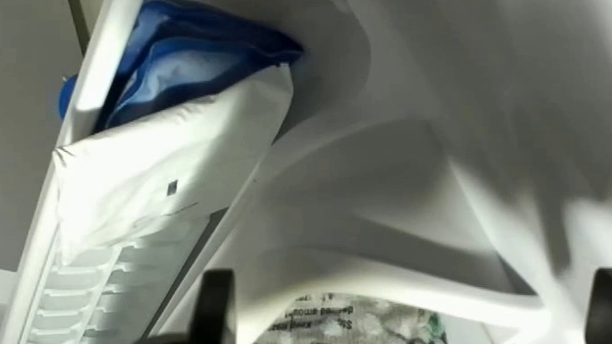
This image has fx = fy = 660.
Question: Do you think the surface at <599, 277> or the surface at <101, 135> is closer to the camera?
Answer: The surface at <599, 277>

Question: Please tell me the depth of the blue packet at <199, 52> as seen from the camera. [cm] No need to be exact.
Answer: Approx. 36 cm

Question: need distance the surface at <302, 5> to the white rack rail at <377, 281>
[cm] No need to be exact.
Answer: Approx. 27 cm

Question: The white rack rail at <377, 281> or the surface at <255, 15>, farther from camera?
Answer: The surface at <255, 15>

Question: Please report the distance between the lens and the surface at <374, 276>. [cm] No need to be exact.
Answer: Approx. 18 cm

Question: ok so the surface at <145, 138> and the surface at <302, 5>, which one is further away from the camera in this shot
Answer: The surface at <302, 5>

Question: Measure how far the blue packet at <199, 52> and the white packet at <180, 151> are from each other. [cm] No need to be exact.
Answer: Approx. 6 cm

